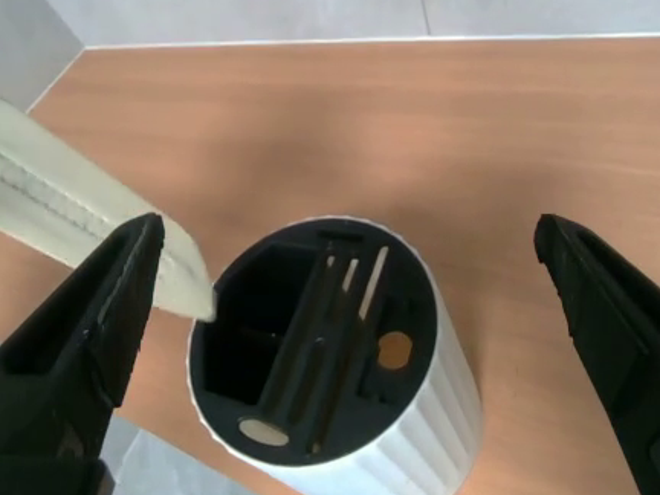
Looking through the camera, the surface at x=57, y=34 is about 101 centimetres away.
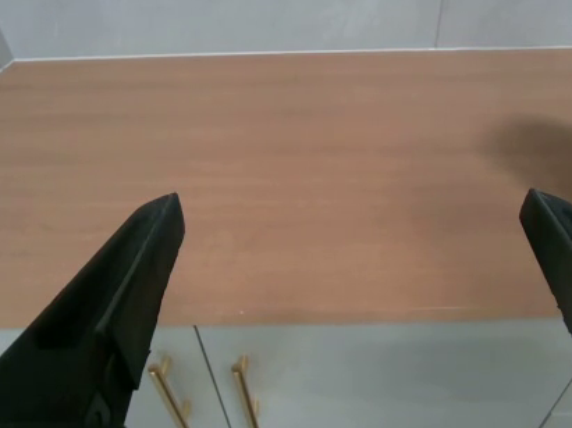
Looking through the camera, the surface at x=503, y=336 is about 41 centimetres away.
